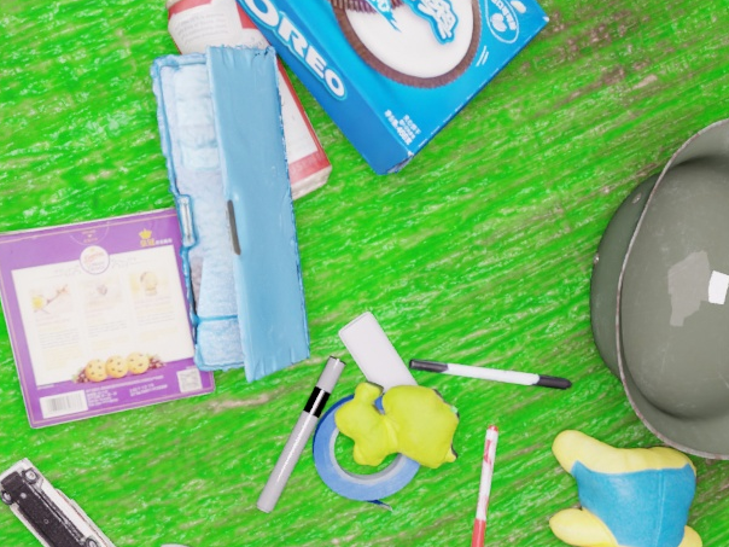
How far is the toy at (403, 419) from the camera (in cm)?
90.5
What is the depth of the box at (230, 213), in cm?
78.7
